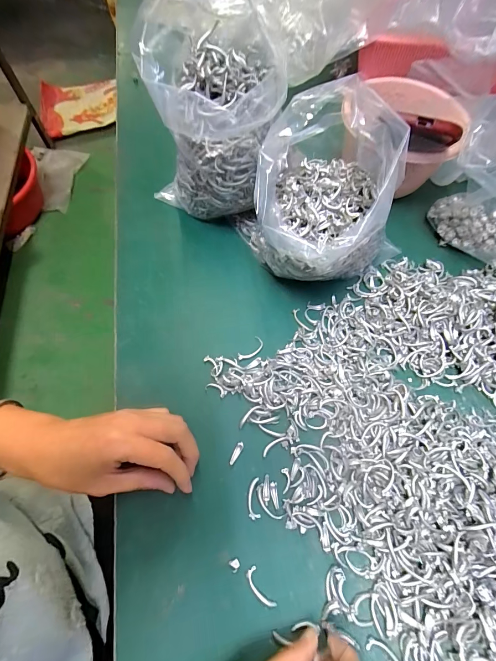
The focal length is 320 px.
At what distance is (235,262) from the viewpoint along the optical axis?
369mm

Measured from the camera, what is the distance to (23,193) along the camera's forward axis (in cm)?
127.0

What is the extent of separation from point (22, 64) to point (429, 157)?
6.189 feet

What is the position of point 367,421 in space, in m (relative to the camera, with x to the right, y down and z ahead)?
(0.109, 0.083, 0.291)

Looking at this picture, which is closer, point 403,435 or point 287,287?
point 403,435

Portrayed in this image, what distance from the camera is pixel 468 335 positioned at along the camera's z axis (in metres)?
0.32

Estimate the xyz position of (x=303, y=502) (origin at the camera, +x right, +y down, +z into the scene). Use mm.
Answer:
(46, 143, 265)

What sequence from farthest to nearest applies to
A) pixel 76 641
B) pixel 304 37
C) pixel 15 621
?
1. pixel 304 37
2. pixel 76 641
3. pixel 15 621

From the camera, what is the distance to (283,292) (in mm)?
358

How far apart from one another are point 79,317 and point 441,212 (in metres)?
1.11

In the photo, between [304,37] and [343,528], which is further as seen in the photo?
[304,37]

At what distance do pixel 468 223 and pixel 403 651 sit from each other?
423 mm

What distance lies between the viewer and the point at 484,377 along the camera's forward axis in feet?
1.04

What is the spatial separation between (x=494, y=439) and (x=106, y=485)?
338 millimetres

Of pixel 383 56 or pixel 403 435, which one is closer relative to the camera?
pixel 403 435

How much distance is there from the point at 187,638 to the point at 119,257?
34.8 cm

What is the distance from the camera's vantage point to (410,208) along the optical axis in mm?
418

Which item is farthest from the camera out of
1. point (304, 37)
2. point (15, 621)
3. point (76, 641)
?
point (304, 37)

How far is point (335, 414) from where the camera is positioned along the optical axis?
0.971ft

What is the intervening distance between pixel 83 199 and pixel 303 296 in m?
1.23

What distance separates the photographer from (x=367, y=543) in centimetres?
25.3

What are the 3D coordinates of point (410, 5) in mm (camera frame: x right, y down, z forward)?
(215, -429, 422)

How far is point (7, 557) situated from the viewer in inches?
8.09
